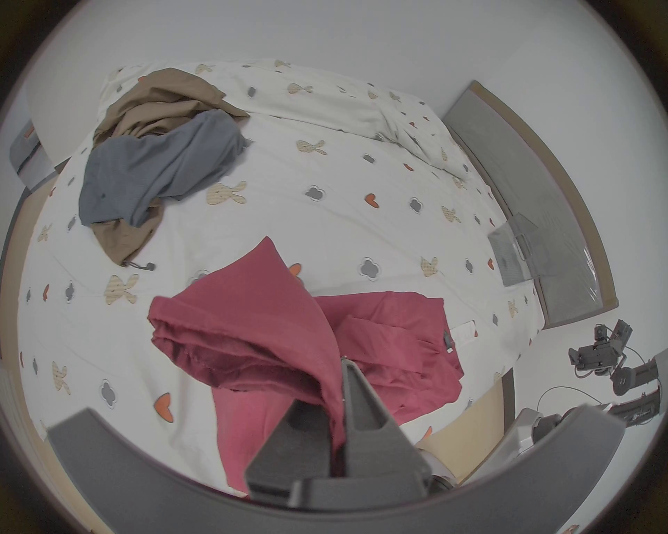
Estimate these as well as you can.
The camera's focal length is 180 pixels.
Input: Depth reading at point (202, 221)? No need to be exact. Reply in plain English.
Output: Looks like 27 cm.
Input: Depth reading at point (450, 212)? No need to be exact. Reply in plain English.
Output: Looks like 50 cm.
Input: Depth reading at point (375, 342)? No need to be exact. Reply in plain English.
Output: Looks like 23 cm.
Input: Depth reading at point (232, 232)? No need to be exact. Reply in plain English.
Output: Looks like 28 cm.
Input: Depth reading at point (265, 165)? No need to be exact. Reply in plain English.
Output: Looks like 35 cm.
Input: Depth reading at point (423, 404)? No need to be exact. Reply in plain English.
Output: Looks like 24 cm.
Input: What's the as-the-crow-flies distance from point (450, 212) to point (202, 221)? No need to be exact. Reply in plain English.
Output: Around 65 cm, point to point.
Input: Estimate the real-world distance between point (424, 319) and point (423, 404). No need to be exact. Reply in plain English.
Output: It comes to 15 cm.
